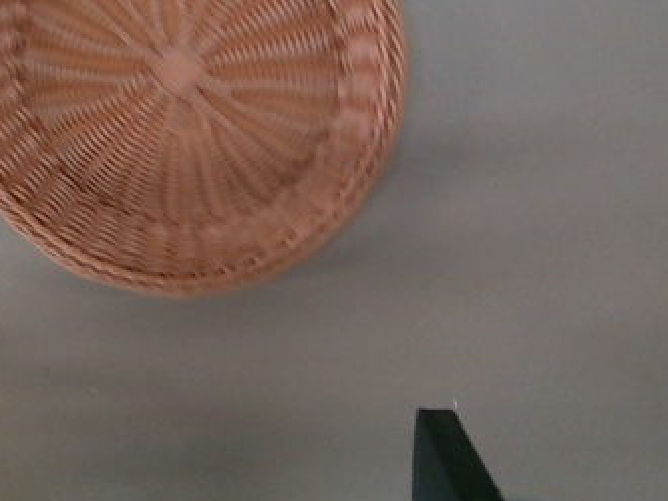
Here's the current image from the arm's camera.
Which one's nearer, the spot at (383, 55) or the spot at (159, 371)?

the spot at (383, 55)

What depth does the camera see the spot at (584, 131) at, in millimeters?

549 mm

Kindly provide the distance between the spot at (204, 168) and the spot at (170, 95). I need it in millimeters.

56 mm

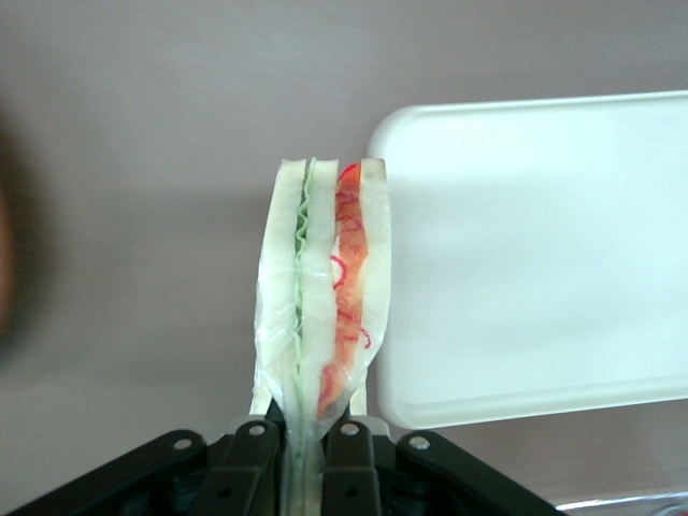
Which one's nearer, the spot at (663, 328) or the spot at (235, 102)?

the spot at (235, 102)

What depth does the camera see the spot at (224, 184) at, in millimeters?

300 mm

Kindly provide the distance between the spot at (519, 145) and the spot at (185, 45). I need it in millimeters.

241 mm

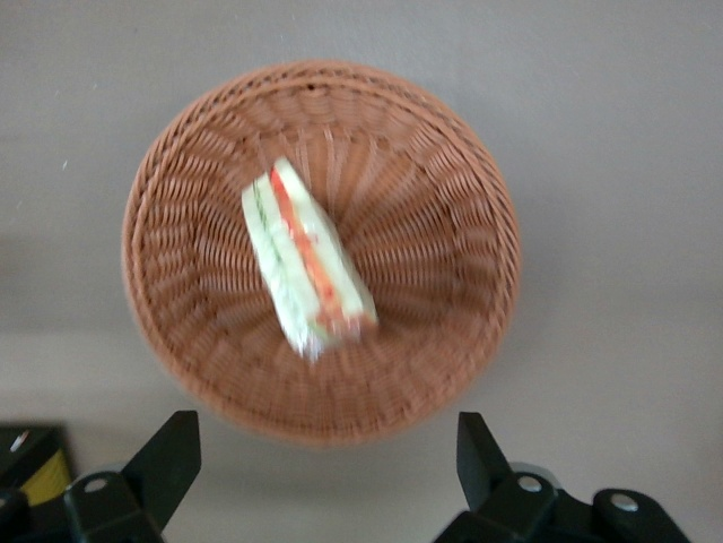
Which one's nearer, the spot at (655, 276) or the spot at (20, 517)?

the spot at (20, 517)

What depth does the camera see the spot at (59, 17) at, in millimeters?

327 mm

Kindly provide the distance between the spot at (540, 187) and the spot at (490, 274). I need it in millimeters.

87 mm

